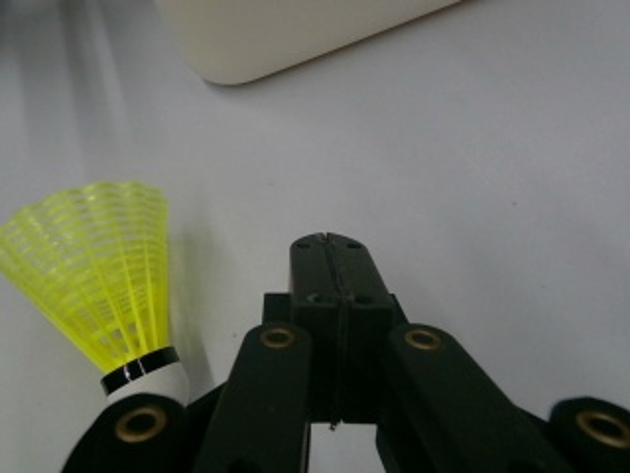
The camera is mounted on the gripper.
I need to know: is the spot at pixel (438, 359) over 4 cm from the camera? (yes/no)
yes

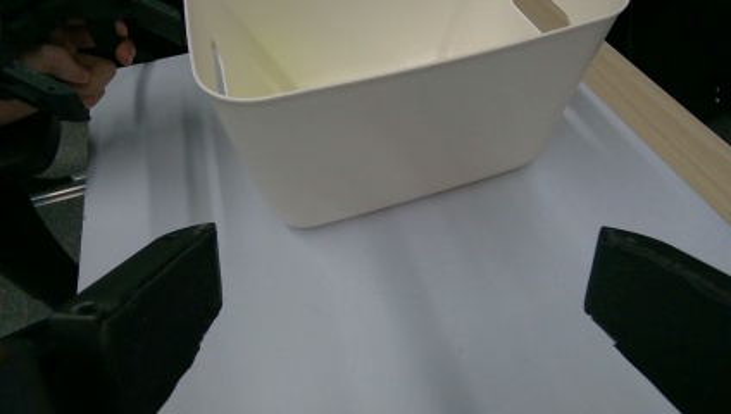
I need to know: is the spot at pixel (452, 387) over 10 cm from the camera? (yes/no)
yes

